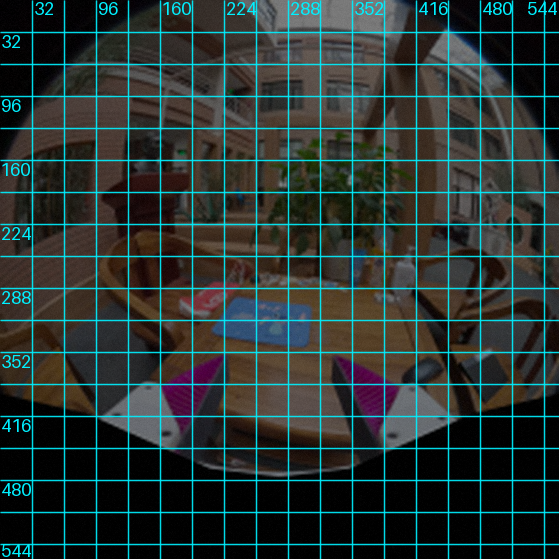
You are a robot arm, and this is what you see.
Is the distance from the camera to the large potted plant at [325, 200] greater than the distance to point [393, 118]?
no
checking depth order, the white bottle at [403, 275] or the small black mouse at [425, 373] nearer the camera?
the small black mouse
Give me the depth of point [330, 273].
about 4.3 ft
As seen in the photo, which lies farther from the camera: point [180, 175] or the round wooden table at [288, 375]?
point [180, 175]
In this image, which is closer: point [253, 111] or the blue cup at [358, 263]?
the blue cup at [358, 263]
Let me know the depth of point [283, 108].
about 21.1 ft
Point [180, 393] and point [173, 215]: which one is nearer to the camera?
point [180, 393]
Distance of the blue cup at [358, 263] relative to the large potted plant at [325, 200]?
about 1.7 ft
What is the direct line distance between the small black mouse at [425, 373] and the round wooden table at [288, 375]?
about 1.0 ft
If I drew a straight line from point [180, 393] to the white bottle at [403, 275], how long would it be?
about 2.8 ft
